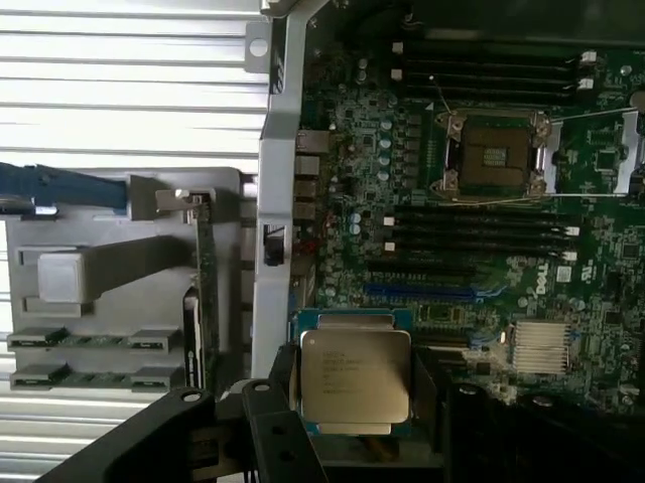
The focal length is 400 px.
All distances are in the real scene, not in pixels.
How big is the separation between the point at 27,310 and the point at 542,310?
46.1cm

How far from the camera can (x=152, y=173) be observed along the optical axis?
1.169 feet

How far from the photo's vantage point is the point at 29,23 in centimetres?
34.9

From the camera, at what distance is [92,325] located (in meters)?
0.365

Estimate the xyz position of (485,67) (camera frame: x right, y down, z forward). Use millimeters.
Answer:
(135, -147, 324)

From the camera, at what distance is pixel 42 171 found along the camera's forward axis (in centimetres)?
23.0

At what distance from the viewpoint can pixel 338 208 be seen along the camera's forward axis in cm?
33.9

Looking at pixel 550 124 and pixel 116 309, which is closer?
pixel 550 124

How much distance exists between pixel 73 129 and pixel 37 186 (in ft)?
0.533

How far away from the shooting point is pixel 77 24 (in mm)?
348

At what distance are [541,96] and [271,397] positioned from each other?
0.340 m

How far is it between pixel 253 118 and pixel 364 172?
110mm

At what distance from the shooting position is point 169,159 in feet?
1.171

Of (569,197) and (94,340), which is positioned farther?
(94,340)

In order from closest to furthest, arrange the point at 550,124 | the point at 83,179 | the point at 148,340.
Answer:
the point at 83,179 → the point at 550,124 → the point at 148,340

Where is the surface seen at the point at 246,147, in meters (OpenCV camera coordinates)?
(-0.067, -0.088, 0.353)

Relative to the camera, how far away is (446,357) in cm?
34.9

